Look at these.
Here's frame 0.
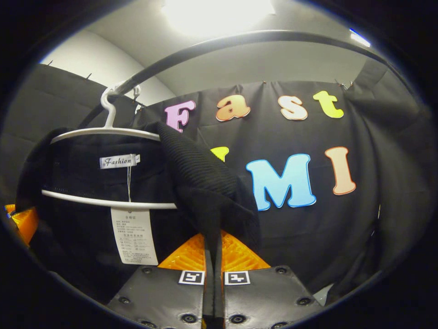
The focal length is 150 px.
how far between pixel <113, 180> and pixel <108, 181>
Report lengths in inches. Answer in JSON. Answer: {"result_in": 0.3}
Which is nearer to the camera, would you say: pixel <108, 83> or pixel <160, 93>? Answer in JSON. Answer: {"result": "pixel <108, 83>"}
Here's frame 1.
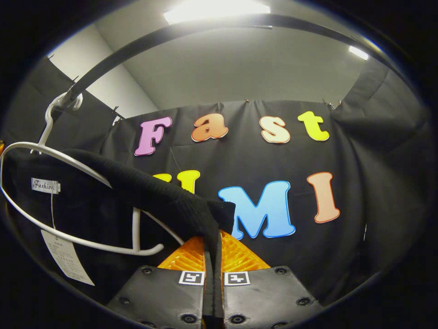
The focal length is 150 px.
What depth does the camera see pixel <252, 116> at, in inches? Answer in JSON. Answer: {"result_in": 34.8}
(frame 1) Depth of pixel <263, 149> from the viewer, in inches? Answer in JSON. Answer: {"result_in": 29.8}
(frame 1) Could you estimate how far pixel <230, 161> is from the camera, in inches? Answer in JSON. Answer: {"result_in": 29.7}
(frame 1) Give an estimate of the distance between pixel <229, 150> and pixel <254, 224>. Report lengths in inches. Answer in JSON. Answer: {"result_in": 17.7}
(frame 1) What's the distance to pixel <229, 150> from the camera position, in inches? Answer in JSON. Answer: {"result_in": 30.9}
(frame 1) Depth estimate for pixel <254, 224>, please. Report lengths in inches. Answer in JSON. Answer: {"result_in": 23.4}
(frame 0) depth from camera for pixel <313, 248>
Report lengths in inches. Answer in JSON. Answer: {"result_in": 21.0}
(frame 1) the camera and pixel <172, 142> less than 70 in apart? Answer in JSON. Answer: {"result": true}
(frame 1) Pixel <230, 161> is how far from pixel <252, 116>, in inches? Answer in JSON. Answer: {"result_in": 15.3}
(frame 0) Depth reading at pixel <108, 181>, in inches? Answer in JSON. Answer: {"result_in": 5.6}
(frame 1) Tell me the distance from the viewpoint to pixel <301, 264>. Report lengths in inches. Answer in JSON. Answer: {"result_in": 18.1}
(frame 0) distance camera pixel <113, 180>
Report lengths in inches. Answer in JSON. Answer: {"result_in": 5.8}
